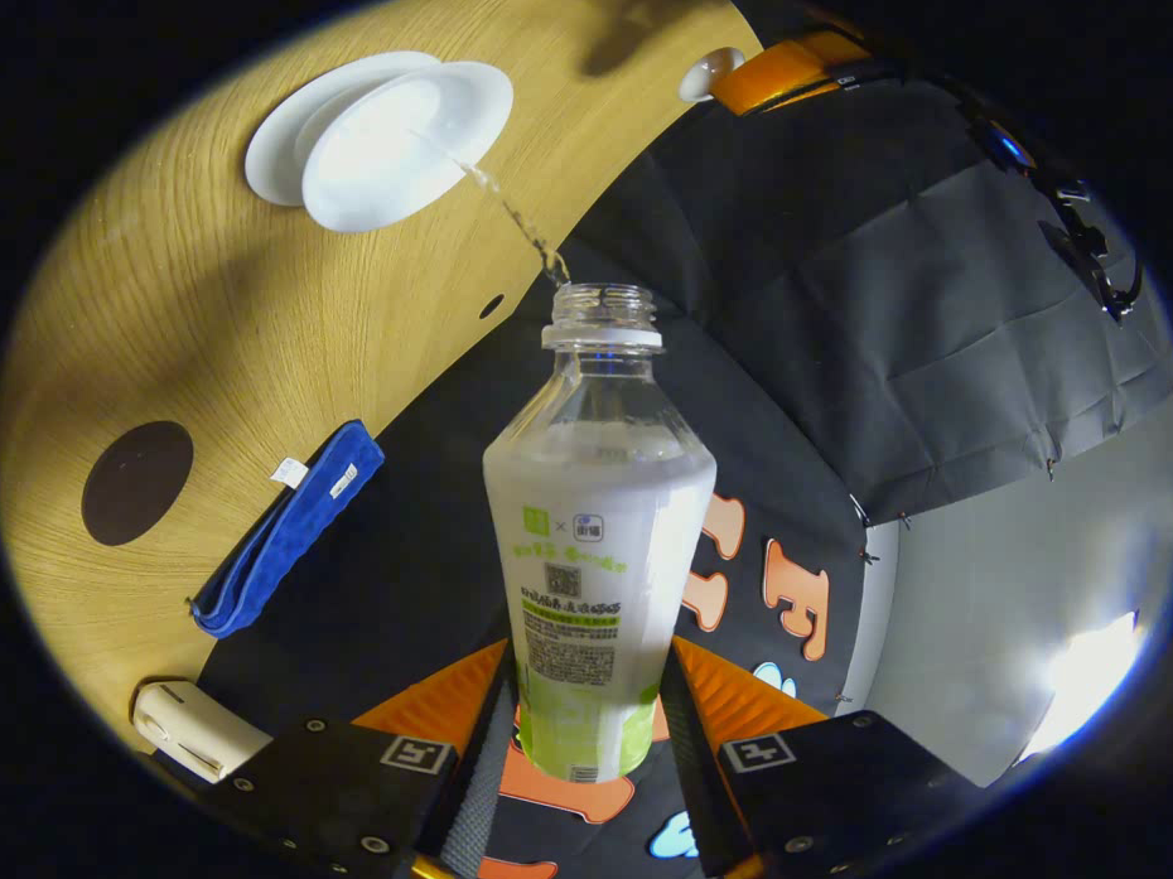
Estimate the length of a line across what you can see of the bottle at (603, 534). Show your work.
Real span ≈ 5.0 cm
Edge pixels: (489, 506), (691, 556)
Apparent span = sqrt((691 - 489)^2 + (556 - 506)^2) = 208 px
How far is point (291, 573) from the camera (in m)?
0.397
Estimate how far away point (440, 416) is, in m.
0.580
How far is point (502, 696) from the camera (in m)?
0.099
